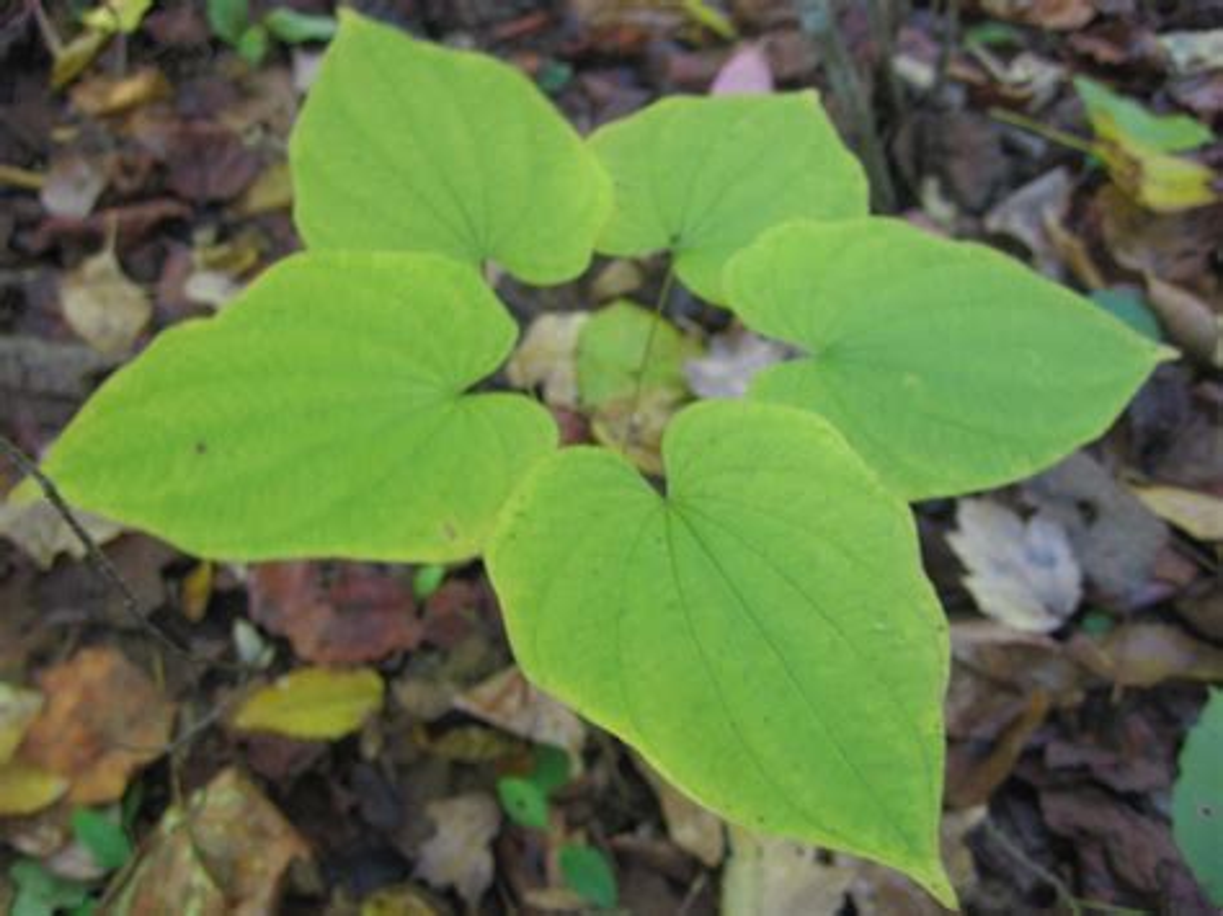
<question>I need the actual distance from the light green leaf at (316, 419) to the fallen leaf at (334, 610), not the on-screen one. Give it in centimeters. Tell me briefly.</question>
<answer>The light green leaf at (316, 419) and the fallen leaf at (334, 610) are 9.5 centimeters apart.</answer>
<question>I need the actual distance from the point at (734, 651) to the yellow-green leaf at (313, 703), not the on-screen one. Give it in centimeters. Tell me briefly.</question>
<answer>The point at (734, 651) and the yellow-green leaf at (313, 703) are 13.2 centimeters apart.</answer>
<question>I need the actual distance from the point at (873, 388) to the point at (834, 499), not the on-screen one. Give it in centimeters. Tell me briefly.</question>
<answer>The point at (873, 388) and the point at (834, 499) are 4.8 centimeters apart.</answer>
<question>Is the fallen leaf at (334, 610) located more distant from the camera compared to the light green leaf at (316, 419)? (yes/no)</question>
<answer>Yes.</answer>
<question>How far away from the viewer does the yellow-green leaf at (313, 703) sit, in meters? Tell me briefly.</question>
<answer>From the viewpoint of this photo, the yellow-green leaf at (313, 703) is 0.345 meters away.</answer>
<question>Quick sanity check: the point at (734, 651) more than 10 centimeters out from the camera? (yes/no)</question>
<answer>Yes.</answer>
